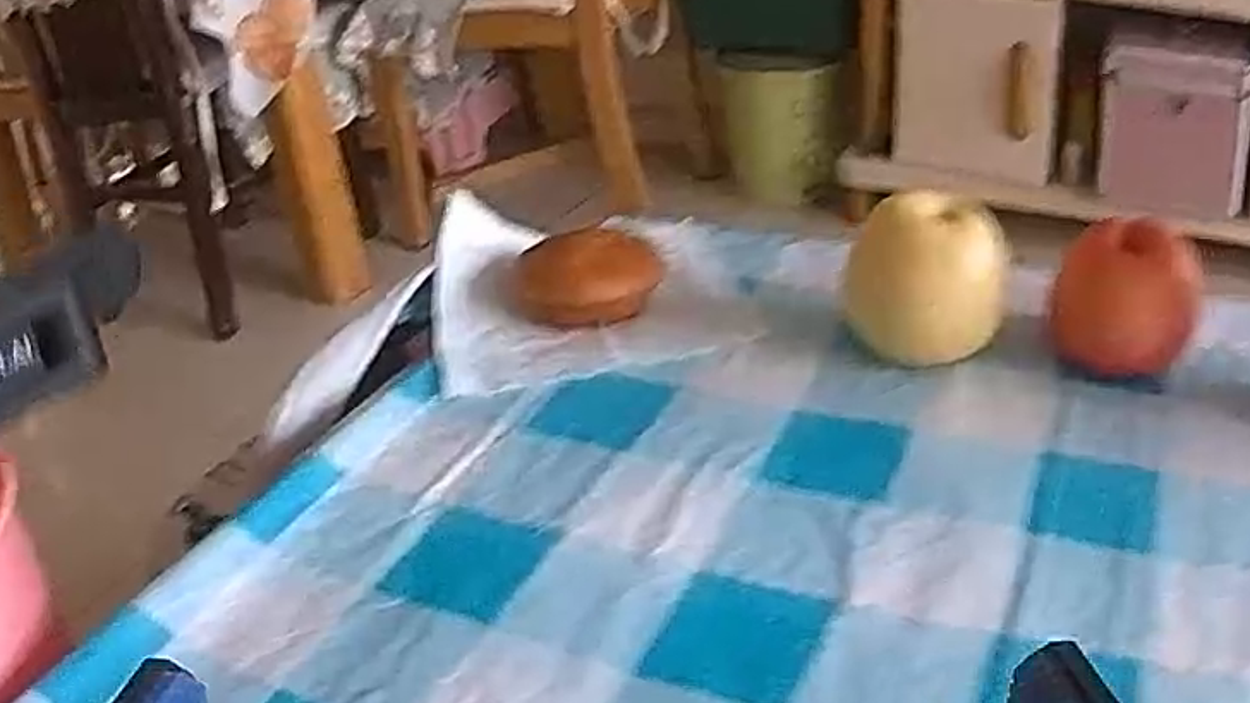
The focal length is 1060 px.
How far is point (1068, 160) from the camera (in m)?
1.41
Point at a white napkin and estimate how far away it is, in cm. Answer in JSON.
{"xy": [483, 342], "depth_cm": 53.1}
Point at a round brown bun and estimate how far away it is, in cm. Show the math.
Pixel: (579, 281)
Edge pixels: (512, 287), (663, 268)
Size in pixels = √((663 - 512)² + (287 - 268)²) = 152 px
True size ≈ 7.9 cm
Distance = focal length × true size / size in pixels = 1060 × 7.9 / 152 = 55.1 cm
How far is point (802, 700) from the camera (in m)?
0.32
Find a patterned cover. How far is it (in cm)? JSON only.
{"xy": [598, 676], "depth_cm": 33.8}
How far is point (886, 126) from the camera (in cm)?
154.3
